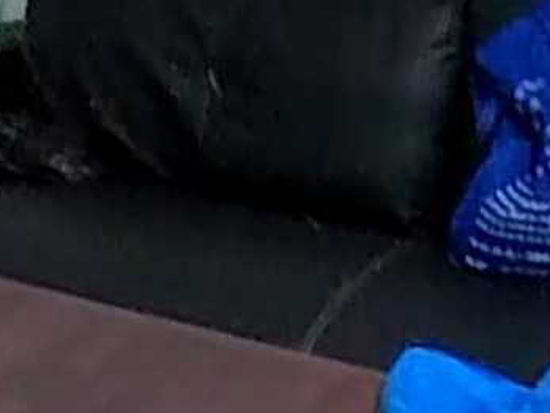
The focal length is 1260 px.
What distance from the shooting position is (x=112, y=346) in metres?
0.643

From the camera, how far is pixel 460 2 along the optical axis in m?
2.066

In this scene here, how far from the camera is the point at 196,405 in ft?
1.946

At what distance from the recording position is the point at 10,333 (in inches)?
25.60

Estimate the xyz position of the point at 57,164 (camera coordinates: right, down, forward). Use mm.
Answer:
(-372, -72, 2191)

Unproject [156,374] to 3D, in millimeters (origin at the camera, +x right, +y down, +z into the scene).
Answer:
(-57, 82, 620)

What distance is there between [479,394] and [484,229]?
3.623 ft

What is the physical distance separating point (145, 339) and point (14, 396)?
0.078 meters

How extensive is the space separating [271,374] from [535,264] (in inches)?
44.59

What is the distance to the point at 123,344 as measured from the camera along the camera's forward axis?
64.5 cm

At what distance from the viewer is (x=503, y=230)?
1.671m

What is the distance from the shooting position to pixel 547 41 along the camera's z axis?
1.838 m

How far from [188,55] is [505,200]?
812 millimetres

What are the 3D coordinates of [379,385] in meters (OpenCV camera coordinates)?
(0.052, 0.090, 0.630)

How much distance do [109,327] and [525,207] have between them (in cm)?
108.8

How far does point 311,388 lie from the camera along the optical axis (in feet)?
2.044

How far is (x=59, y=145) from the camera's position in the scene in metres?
2.229
